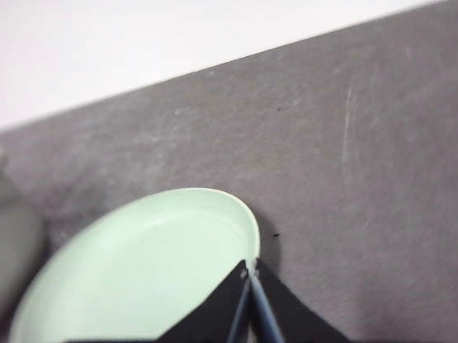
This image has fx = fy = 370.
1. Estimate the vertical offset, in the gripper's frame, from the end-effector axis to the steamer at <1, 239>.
The gripper should go 0.07m down.
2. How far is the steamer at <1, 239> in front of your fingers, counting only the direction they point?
Estimated 0.16m.
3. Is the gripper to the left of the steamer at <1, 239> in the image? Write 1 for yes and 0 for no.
0
